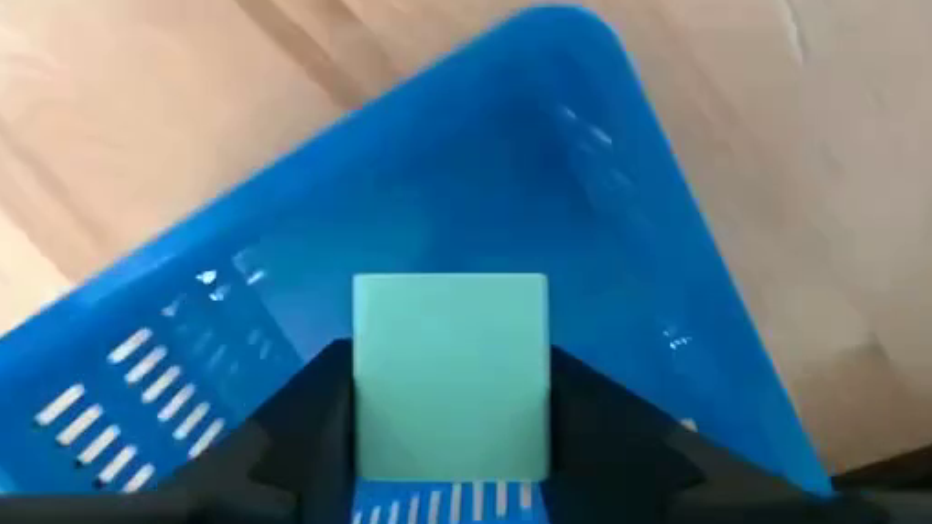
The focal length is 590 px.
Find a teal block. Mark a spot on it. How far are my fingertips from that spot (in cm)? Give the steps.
Where the fingertips would meet: at (446, 358), depth ≈ 10.9 cm
Teal block: at (451, 372), depth ≈ 8.7 cm
Forward = object depth - fingertip depth = 8.7 - 10.9 = -2.2 cm
Right of the fingertips ≈ -0.1 cm
Down from the fingertips ≈ -0.2 cm
Straight-line distance = √(forward² + right² + down²) = √((-2.2)² + (-0.1)² + (-0.2)²) = 2.2 cm
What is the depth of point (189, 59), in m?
0.150
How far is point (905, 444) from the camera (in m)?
0.142
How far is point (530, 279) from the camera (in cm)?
8.7
